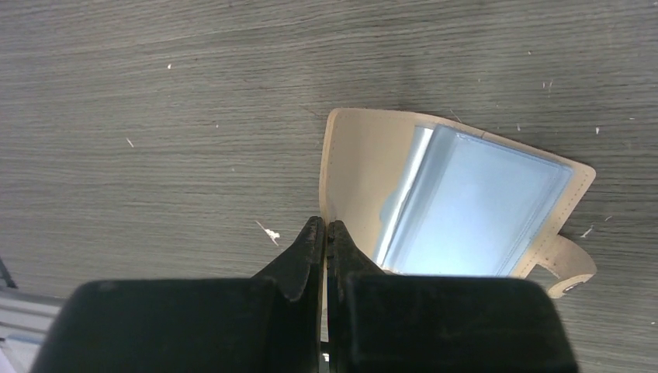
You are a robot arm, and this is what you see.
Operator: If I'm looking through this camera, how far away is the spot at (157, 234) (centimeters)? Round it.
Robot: 27
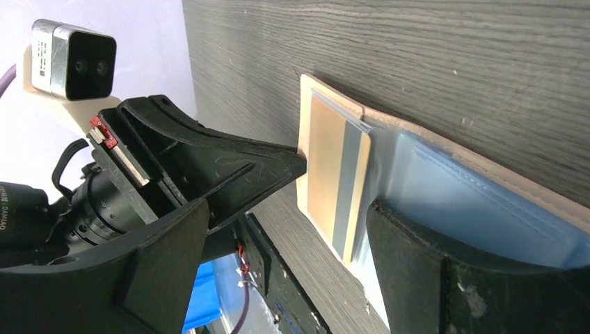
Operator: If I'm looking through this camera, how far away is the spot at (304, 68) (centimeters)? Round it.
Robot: 19
